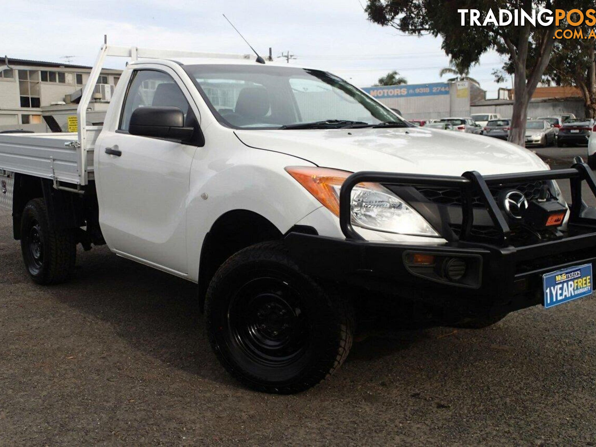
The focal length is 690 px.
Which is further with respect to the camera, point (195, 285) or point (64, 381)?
point (195, 285)

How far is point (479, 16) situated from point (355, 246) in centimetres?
1697

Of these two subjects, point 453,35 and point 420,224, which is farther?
point 453,35

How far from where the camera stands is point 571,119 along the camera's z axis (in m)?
41.6

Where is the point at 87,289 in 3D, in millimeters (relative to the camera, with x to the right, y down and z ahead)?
(-1809, 564, 5872)

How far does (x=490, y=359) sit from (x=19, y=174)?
14.5 ft

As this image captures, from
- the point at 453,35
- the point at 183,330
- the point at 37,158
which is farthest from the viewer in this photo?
the point at 453,35

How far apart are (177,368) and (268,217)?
1127mm

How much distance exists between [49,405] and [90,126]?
249 cm

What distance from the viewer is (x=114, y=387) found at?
3654mm

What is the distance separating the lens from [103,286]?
234 inches

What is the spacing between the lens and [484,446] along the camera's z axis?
9.78 feet

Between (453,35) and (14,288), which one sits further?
(453,35)

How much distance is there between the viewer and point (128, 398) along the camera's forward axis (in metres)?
3.52

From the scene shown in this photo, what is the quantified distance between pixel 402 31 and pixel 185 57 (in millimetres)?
18434

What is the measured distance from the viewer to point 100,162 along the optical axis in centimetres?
493

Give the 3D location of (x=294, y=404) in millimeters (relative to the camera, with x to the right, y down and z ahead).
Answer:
(-16, 903, 3424)

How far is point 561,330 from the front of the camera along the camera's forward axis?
459 centimetres

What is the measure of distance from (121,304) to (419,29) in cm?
1927

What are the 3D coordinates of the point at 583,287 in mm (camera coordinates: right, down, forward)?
(1422, 319, 3435)

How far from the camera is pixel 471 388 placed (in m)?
3.64

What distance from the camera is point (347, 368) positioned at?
3.90m

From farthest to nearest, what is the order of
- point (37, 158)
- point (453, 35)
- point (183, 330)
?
point (453, 35) > point (37, 158) > point (183, 330)
